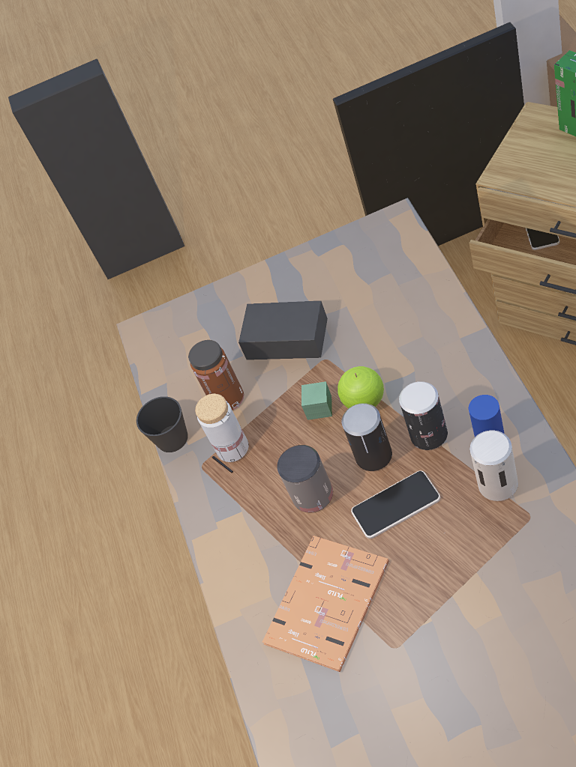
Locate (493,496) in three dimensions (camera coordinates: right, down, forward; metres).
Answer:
(0.338, 0.186, 1.867)

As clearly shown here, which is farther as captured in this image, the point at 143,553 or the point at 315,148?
the point at 315,148

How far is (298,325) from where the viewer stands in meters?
2.141

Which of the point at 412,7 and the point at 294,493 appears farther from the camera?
the point at 412,7

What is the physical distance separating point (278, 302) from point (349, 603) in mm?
634

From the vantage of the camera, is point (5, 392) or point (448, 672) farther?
point (5, 392)

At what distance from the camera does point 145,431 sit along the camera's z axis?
82.25 inches

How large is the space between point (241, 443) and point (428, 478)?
1.128 feet

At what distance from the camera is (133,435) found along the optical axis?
3.365 meters

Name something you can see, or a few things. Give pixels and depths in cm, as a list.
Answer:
- cube (316,401): 203.9 cm

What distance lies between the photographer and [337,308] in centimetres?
221.8

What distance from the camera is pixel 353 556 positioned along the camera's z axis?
1.878 metres

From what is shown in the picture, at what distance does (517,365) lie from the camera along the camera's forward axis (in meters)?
3.168

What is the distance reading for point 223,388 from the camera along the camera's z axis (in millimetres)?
2073

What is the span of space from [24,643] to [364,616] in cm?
151.0

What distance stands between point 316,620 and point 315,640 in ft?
0.109

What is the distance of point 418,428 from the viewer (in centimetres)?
191.7

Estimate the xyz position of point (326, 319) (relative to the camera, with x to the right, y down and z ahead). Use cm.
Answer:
(7.5, -12.4, 220.0)
